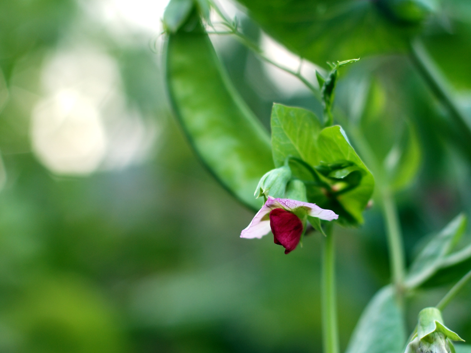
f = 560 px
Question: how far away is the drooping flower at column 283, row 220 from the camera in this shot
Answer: 5 inches

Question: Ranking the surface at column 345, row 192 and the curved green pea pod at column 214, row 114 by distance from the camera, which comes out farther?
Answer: the curved green pea pod at column 214, row 114

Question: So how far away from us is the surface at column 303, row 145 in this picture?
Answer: 6 inches

